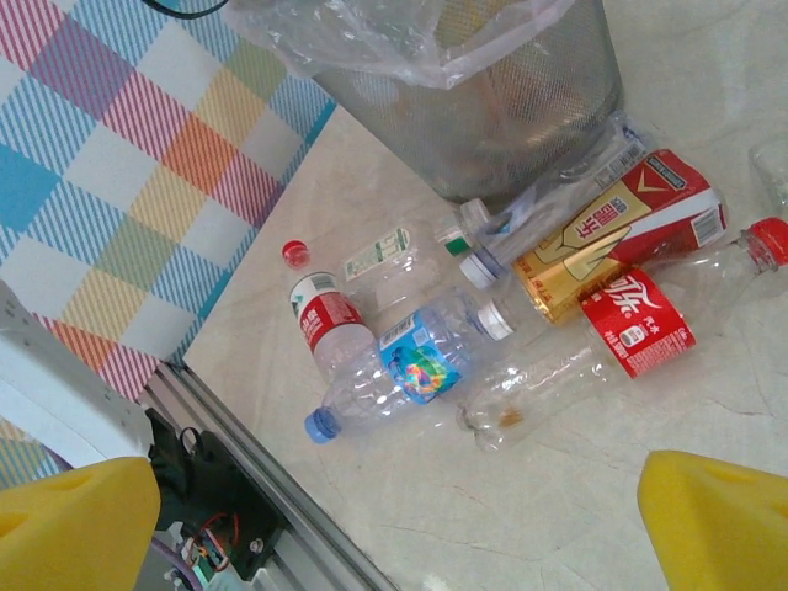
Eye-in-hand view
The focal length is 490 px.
(1) Compute the depth of the red cap at pixel [772, 230] in camera coordinates.
A. 57.7cm
B. 41.0cm
C. 29.2cm
Solution: C
(2) width of the red label at pixel [633, 317]?
A. 4.5cm
B. 2.9cm
C. 1.8cm
Solution: A
(3) Compute the norm of the vector from the red cap at pixel [772, 230] to the red label at pixel [633, 317].
A. 15.8cm
B. 9.7cm
Solution: B
